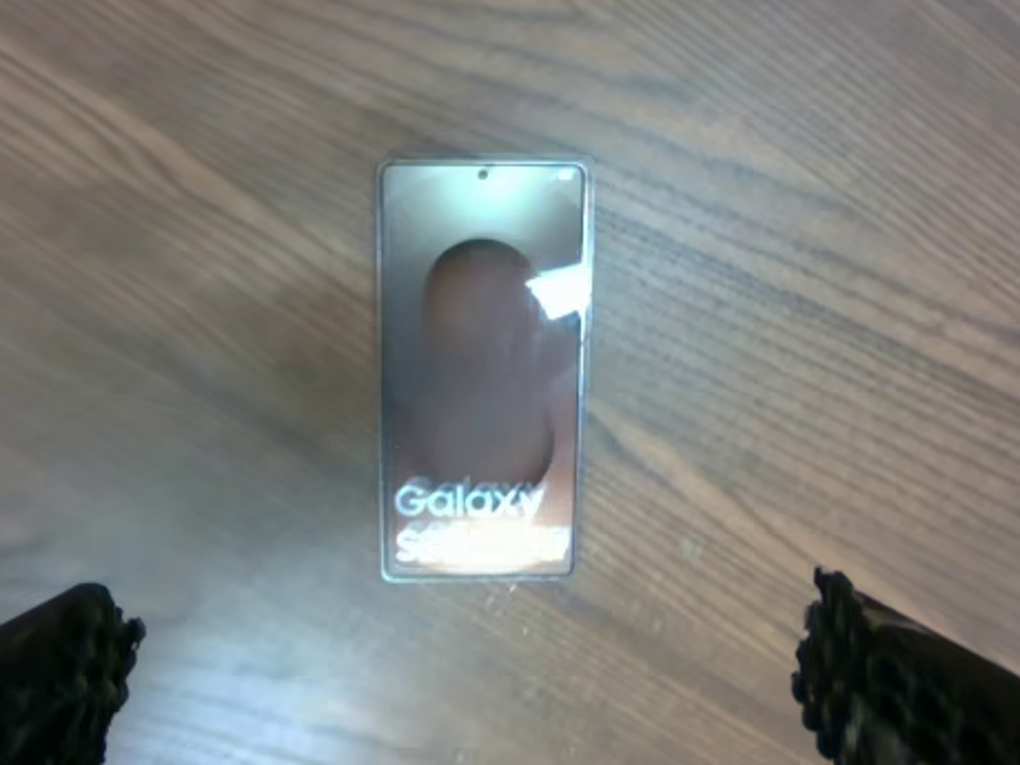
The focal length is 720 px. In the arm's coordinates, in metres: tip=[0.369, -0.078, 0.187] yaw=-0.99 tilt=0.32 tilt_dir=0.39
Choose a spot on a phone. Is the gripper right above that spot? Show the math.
Phone: pixel (482, 218)
Going straight down, the gripper lands at: (438, 382)
Offset right in the picture ≈ 0.016 m
Offset up in the picture ≈ 0.064 m
Picture right, in the arm's axes = (cos(yaw), sin(yaw)) = (cos(-0.99), sin(-0.99)) = (0.549, -0.836)
Picture up, in the arm's axes = (-sin(yaw), cos(yaw)) = (0.836, 0.549)
Move = offset right * picture right + offset up * picture up = 0.016 * (0.549, -0.836) + 0.064 * (0.836, 0.549) = (0.062, 0.022) m
Target = tip + move = (0.369, -0.078) + (0.062, 0.022) = (0.431, -0.056) m
Distance to move = sqrt(0.062^2 + 0.022^2) = 0.066 m
Lined up (within 0.02 m)? 0.066 >= 0.02, so no
